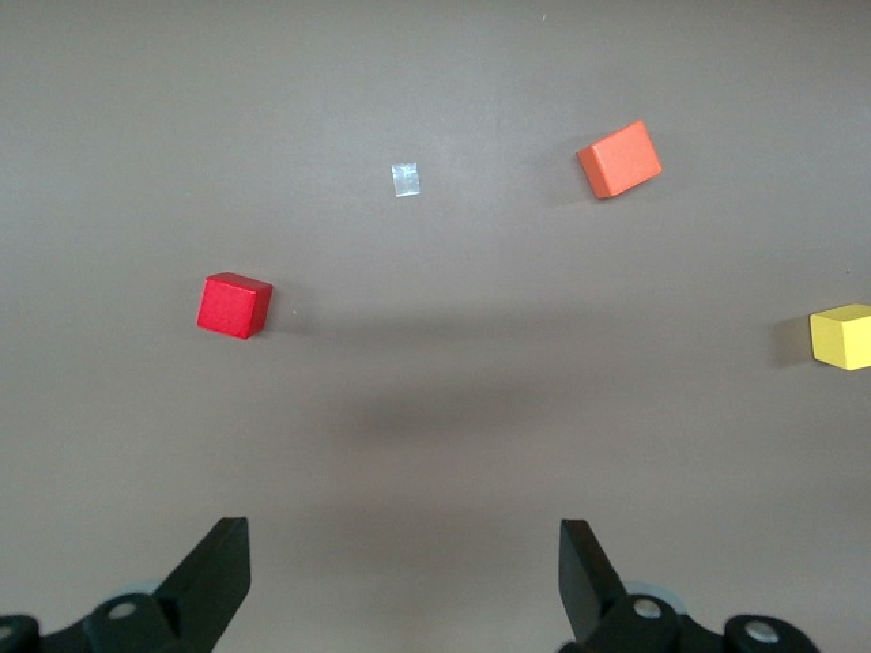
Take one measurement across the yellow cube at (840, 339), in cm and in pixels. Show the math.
Physical size ≈ 5.9 cm
Edges: (840, 308), (840, 366)
Size in the image = 366 − 308 = 58 px
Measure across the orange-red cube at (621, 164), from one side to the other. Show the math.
Physical size ≈ 4.8 cm
Edges: (608, 137), (632, 185)
Size in the image = √((632 − 608)² + (185 − 137)²) = 54 px
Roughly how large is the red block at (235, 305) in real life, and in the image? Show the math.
Physical size ≈ 6.0 cm
Edges: (203, 297), (266, 313)
Size in the image = √((266 − 203)² + (313 − 297)²) = 65 px
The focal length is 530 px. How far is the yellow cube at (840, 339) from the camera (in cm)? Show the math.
Distance from the camera = focal length × physical size ÷ size in the image = 530 × 5.9 ÷ 58 = 53.9 cm
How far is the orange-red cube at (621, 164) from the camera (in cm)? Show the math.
Distance from the camera = focal length × physical size ÷ size in the image = 530 × 4.8 ÷ 54 = 47.1 cm
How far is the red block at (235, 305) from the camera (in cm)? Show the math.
Distance from the camera = focal length × physical size ÷ size in the image = 530 × 6.0 ÷ 65 = 48.9 cm
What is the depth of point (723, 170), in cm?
51.1
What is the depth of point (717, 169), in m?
0.51
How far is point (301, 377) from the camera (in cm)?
55.1
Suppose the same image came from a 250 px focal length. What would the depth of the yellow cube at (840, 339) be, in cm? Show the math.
Distance from the camera = focal length × physical size ÷ size in the image = 250 × 5.9 ÷ 58 = 25.4 cm
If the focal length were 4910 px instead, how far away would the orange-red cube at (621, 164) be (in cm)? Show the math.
Distance from the camera = focal length × physical size ÷ size in the image = 4910 × 4.8 ÷ 54 = 436.4 cm
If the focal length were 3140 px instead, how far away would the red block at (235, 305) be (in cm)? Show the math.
Distance from the camera = focal length × physical size ÷ size in the image = 3140 × 6.0 ÷ 65 = 289.8 cm
